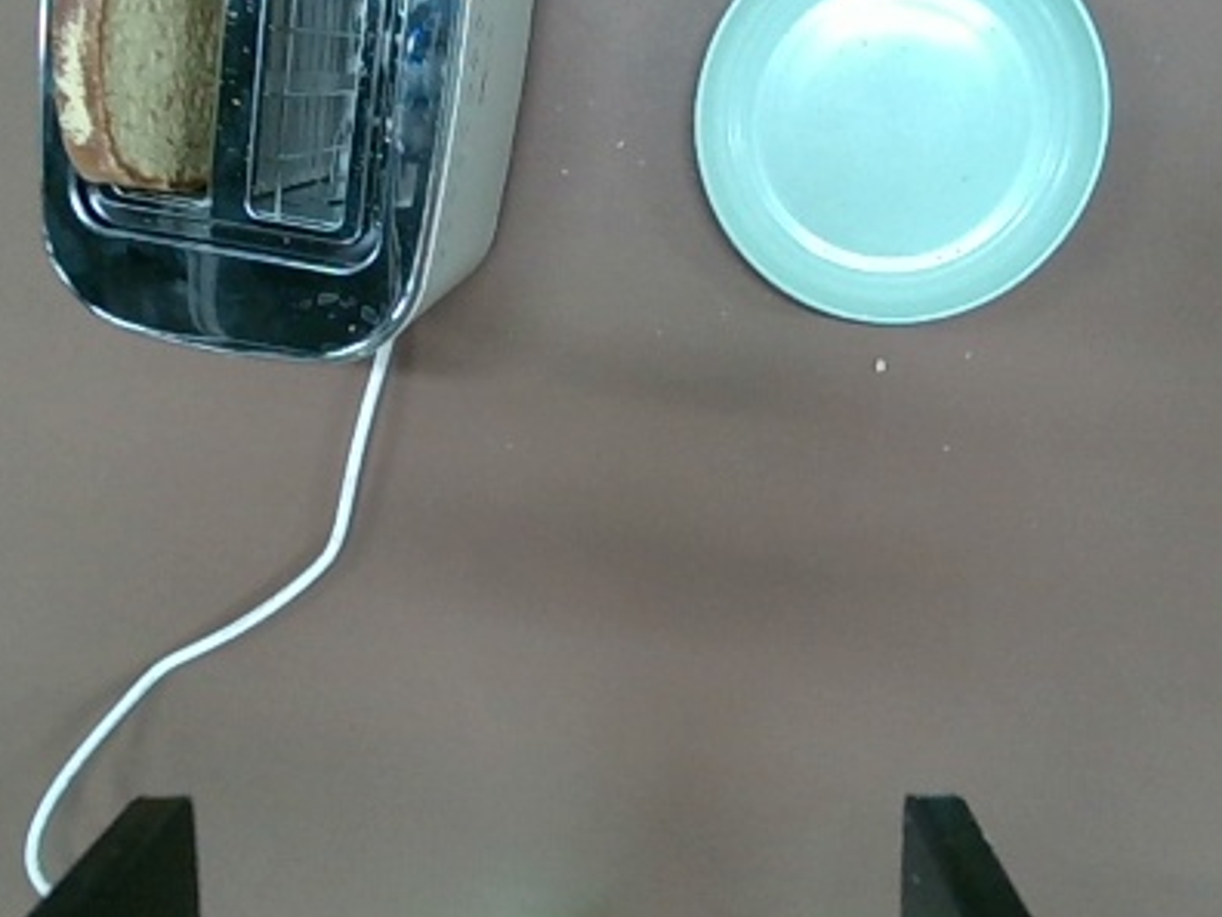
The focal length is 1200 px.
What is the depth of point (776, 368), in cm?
63.6
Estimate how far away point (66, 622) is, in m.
0.699
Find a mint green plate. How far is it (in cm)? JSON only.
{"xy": [905, 75], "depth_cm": 58.9}
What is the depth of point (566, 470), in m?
0.657
